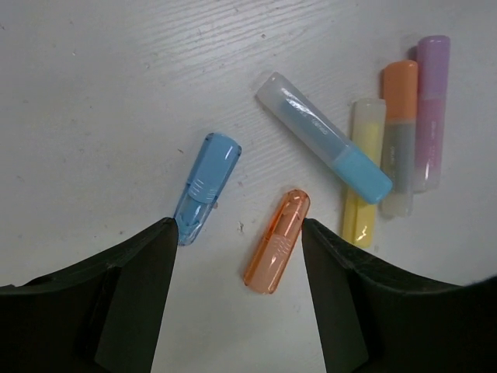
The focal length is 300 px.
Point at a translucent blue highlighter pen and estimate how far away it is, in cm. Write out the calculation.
Location: (278, 95)
Edge pixels: (265, 82), (384, 196)
Apparent size = √((384 − 265)² + (196 − 82)²) = 165 px
True size ≈ 11.7 cm
Depth = focal length × true size / apparent size = 300 × 11.7 / 165 = 21.3 cm
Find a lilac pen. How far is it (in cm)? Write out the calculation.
Location: (433, 48)
Edge pixels: (430, 189), (433, 36)
Apparent size = √((433 − 430)² + (189 − 36)²) = 153 px
True size ≈ 11.7 cm
Depth = focal length × true size / apparent size = 300 × 11.7 / 153 = 22.9 cm
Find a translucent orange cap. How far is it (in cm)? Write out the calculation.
Location: (266, 267)
Edge pixels: (255, 290), (304, 193)
Apparent size = √((304 − 255)² + (290 − 193)²) = 109 px
True size ≈ 8.3 cm
Depth = focal length × true size / apparent size = 300 × 8.3 / 109 = 22.8 cm
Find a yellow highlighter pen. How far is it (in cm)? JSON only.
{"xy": [370, 110], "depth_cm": 22.9}
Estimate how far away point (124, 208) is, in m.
0.217
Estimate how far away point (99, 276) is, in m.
0.078
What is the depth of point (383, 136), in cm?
23.5
